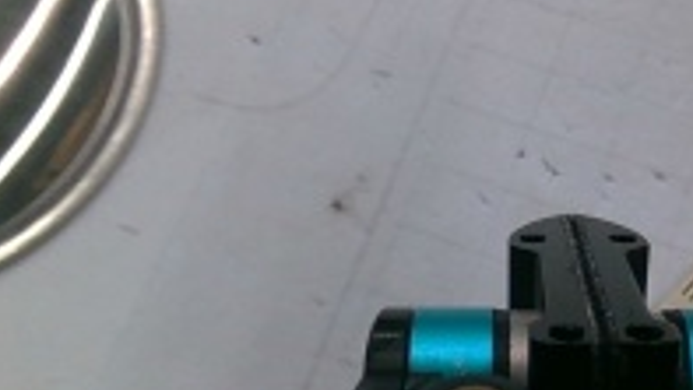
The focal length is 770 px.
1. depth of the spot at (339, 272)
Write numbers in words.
two hundred six millimetres
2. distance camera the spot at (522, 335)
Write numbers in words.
seventy-three millimetres
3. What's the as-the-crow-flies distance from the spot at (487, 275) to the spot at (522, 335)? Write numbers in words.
one hundred twenty-eight millimetres
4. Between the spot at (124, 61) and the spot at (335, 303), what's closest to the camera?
the spot at (335, 303)
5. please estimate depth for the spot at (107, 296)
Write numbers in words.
two hundred fifteen millimetres
